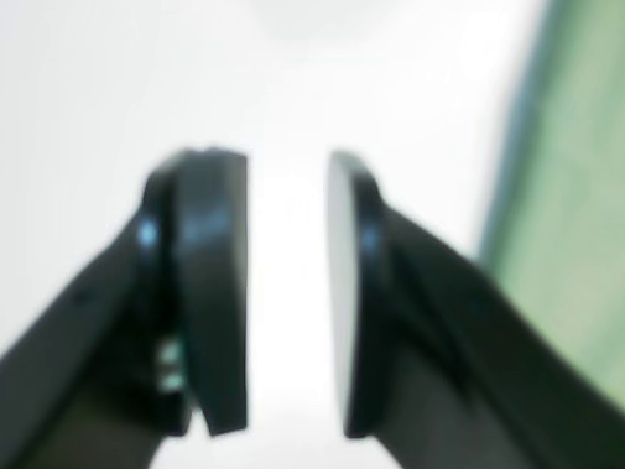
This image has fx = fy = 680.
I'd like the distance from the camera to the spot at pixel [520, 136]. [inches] 11.4
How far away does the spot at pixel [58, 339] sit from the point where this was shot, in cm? 7.6
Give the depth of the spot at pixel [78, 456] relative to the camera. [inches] 2.7
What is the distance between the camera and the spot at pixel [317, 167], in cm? 23.9
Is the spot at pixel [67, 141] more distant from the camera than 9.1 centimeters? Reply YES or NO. YES
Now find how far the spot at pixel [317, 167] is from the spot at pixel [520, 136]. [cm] 10.2
